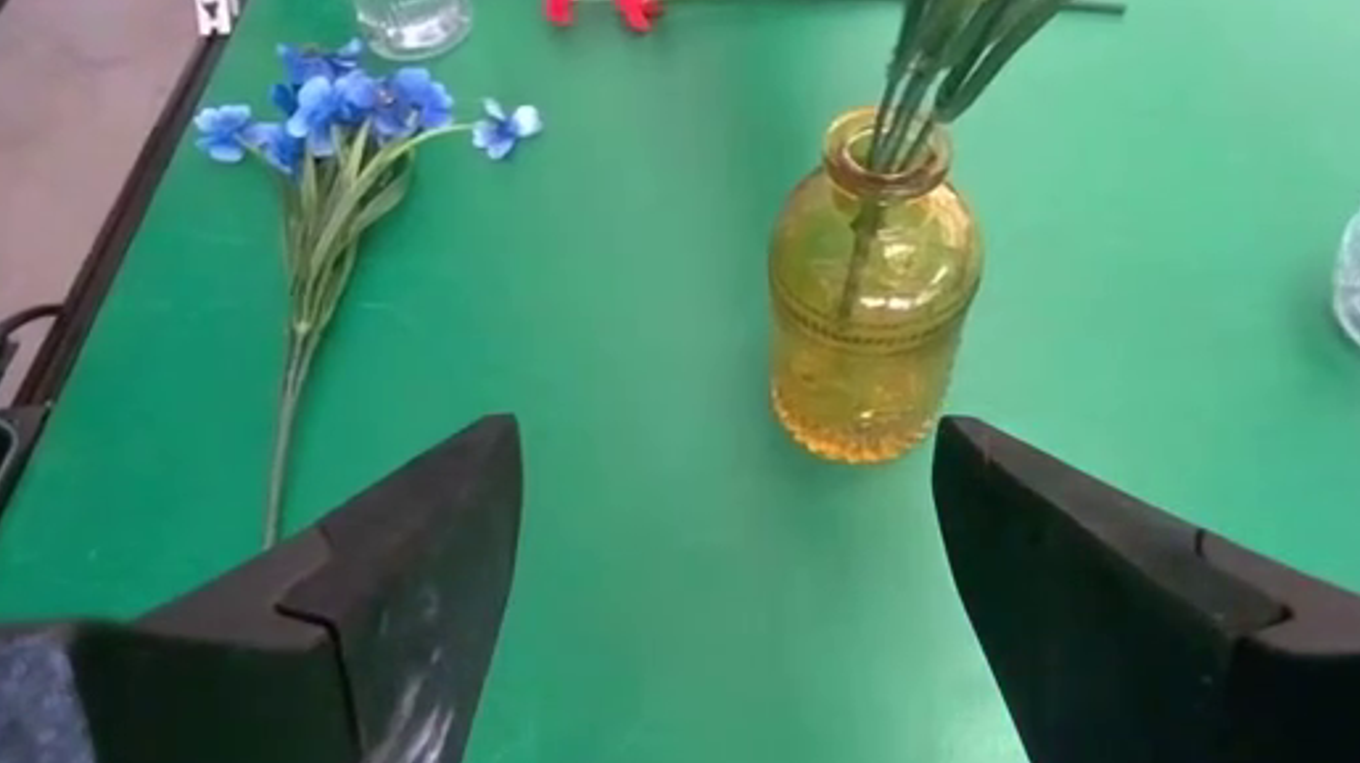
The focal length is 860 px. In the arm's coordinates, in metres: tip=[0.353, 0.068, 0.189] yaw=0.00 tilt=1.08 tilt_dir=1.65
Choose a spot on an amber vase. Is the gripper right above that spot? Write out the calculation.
Amber vase: at (872, 238)
Where the gripper would land: below the picture
Offset right in the picture ≈ 0.039 m
Offset up in the picture ≈ 0.113 m
Picture right, in the arm's axes = (cos(yaw), sin(yaw)) = (cos(0.00), sin(0.00)) = (1.000, 0.000)
Picture up, in the arm's axes = (-sin(yaw), cos(yaw)) = (0.000, 1.000)
Move = offset right × picture right + offset up × picture up = 0.039 × (1.000, 0.000) + 0.113 × (0.000, 1.000) = (0.039, 0.113) m
Target = tip + move = (0.353, 0.068) + (0.039, 0.113) = (0.392, 0.181) m
Length of the move = √(0.039² + 0.113²) = 0.120 m
Lined up (within 0.02 m)? 0.120 ≥ 0.02, so no
